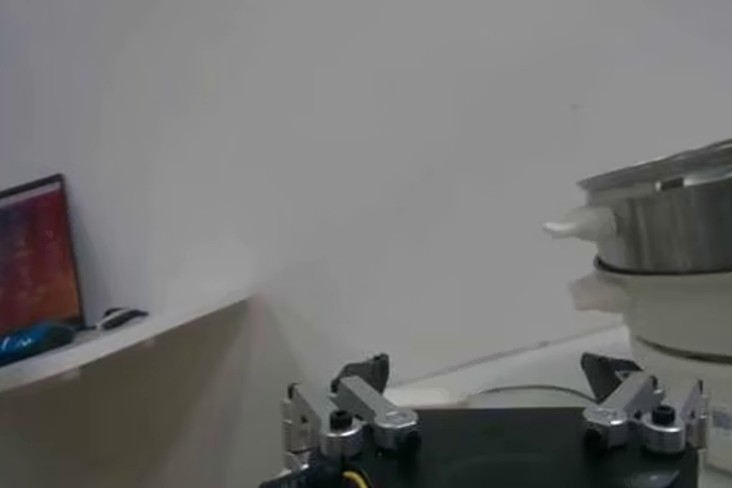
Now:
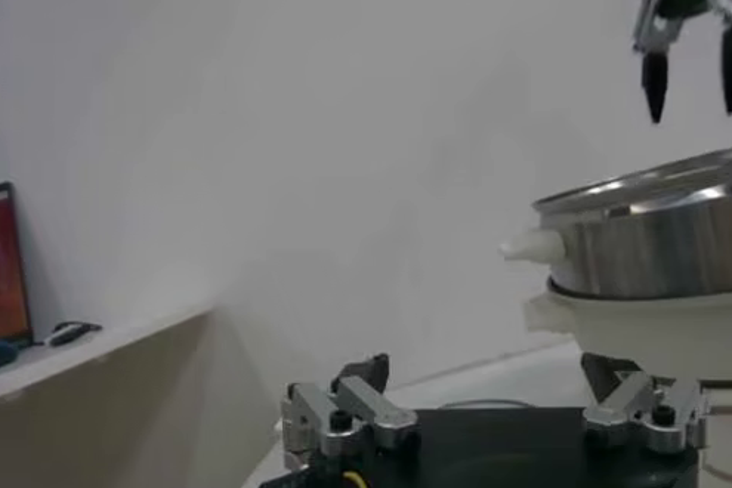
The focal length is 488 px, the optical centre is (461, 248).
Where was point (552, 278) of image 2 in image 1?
[599, 258]
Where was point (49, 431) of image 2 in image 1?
[100, 413]
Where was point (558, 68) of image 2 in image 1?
[596, 50]
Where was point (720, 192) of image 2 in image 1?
out of view
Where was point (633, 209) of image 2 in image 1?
[687, 181]
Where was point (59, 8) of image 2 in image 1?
[106, 4]
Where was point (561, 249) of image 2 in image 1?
[611, 224]
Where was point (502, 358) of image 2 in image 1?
[539, 346]
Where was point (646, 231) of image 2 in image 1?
[702, 203]
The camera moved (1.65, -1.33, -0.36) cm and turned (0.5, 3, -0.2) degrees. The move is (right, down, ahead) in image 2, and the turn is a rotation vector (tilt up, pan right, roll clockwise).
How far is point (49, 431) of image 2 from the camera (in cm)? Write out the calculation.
Match in image 1: (100, 413)
Lens distortion: small
With the camera's turn undone = (100, 413) rotated by (-0.5, -3, 0.2) degrees = (57, 423)
Parallax in x = 57 − 49 = 8 px, too small to triangulate
Depth ≈ 76.8 cm
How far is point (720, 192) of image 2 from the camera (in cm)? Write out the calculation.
Match in image 1: out of view, so can't triangulate
Depth ≈ 27.3 cm
